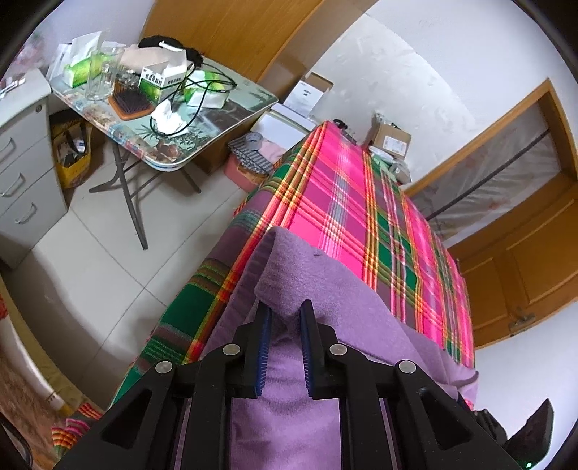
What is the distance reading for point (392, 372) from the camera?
6.6 centimetres

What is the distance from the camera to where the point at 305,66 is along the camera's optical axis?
0.897 m

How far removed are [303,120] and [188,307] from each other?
1.192 meters

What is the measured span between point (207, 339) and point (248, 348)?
3.17 inches

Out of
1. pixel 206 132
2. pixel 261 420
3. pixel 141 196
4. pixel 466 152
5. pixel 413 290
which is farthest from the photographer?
pixel 466 152

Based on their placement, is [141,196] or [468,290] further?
[468,290]

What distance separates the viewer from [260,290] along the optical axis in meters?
0.108

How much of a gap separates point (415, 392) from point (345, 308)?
87 millimetres

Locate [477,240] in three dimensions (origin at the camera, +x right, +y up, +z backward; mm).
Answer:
(1614, 71, -1383)

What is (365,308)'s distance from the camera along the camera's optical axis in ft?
0.486

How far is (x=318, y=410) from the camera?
0.134m

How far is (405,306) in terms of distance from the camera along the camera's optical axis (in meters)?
0.303

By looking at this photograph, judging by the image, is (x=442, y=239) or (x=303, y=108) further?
(x=442, y=239)

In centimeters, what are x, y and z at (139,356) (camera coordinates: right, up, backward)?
(-10.0, -7.2, -11.3)

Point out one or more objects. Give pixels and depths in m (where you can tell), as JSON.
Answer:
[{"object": "wooden door", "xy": [524, 271]}, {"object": "folding table", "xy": [217, 119], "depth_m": 0.450}, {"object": "purple knit garment", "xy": [325, 289], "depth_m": 0.129}, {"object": "grey drawer cabinet", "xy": [18, 163]}]

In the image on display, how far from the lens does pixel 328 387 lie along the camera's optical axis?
0.213 feet

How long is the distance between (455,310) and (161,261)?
3.330 ft

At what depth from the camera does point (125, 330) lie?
1.948ft
